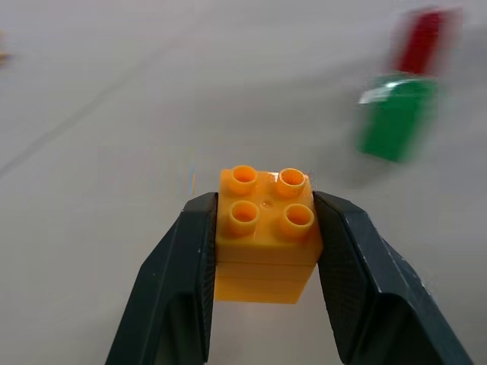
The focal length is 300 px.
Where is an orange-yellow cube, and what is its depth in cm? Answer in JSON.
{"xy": [265, 233], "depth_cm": 8.7}
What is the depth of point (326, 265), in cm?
8.3
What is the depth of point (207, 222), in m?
0.075
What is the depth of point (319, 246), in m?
0.085
